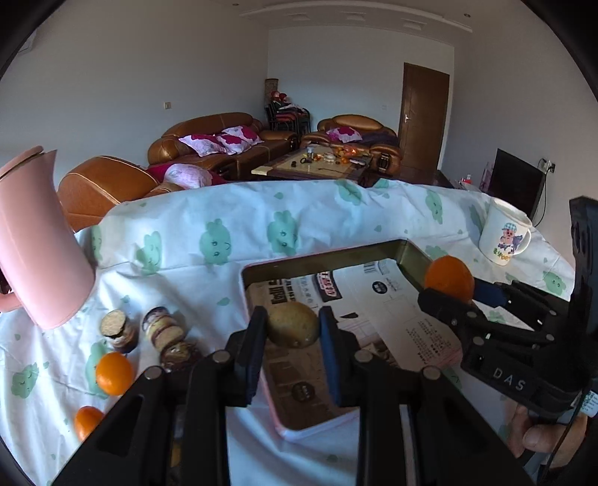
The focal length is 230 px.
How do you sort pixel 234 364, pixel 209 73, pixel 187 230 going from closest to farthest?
pixel 234 364 → pixel 187 230 → pixel 209 73

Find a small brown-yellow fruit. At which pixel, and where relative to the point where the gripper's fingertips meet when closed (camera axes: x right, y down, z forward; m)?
[294,324], offset (0.001, -0.002, -0.026)

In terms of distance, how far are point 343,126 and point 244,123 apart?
1678 millimetres

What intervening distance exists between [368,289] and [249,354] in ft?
0.66

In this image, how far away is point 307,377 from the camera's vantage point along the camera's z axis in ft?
0.55

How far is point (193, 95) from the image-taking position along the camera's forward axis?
2.27m

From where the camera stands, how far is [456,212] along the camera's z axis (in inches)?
14.00

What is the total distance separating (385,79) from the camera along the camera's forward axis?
300.4 centimetres

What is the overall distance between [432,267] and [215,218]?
0.27 meters

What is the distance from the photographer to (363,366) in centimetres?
6.9

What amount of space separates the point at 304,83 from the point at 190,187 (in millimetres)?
3837

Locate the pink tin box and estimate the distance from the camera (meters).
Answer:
[257,295], 0.225 meters

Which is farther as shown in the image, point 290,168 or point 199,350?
point 290,168

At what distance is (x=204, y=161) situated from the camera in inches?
72.85

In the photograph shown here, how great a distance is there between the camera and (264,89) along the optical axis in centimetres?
365.5

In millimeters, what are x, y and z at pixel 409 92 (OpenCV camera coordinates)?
(2158, -3015, 2998)

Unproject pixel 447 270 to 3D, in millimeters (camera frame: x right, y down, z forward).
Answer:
(120, 12, 147)

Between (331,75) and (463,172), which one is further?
(331,75)

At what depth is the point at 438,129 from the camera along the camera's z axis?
10.501 feet
